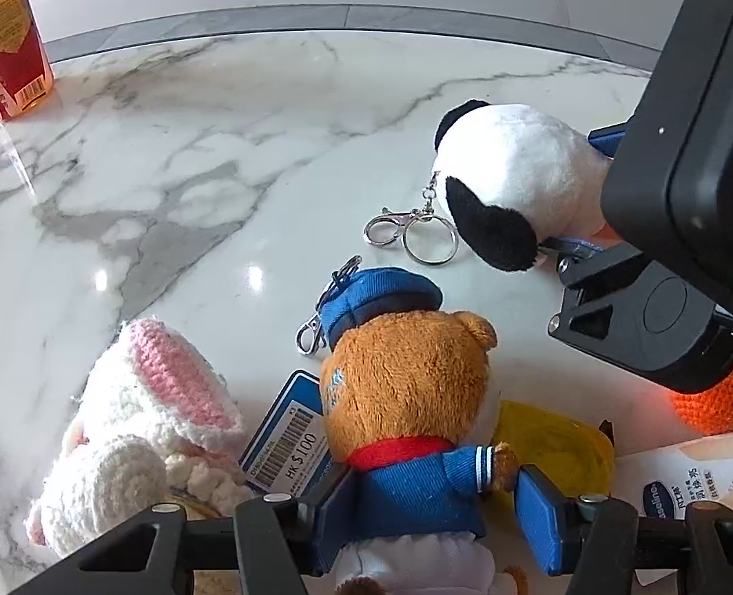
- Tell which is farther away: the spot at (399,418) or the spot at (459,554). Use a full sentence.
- When the spot at (399,418) and the spot at (459,554) are compared by camera distance, the farther is the spot at (399,418).
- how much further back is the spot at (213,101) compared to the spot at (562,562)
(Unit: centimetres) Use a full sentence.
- From the camera, the spot at (213,101) is more distant than the spot at (562,562) by 27.1cm.
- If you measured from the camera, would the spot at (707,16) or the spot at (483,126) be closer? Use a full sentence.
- The spot at (707,16) and the spot at (483,126) differ in depth, and the closer of them is the spot at (707,16).
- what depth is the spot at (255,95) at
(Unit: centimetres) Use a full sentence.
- The range from the camera to the spot at (255,95) is 36.4cm.
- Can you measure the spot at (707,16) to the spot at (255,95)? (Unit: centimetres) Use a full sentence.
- In the real scene, the spot at (707,16) and the spot at (255,95) are separated by 34.0cm, point to point.
